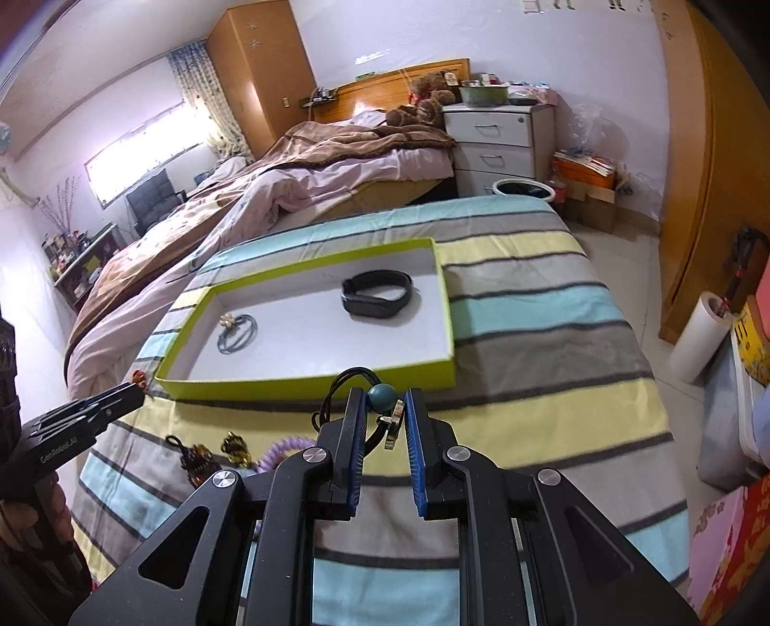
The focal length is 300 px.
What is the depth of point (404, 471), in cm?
16.3
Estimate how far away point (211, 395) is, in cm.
22.4
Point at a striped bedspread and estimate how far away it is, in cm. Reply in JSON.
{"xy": [557, 385], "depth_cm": 17.2}
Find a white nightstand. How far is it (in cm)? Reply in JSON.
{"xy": [501, 142], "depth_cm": 96.1}
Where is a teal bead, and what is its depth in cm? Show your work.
Position in the image: (383, 398)
Endpoints: (368, 391), (395, 405)
Apparent span = sqrt((395 - 368)^2 + (405 - 391)^2) = 30 px
Physical span ≈ 1.3 cm
Depth = focal length * physical span / apparent span = 300 * 1.3 / 30 = 13.0 cm
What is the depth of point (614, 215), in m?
1.045
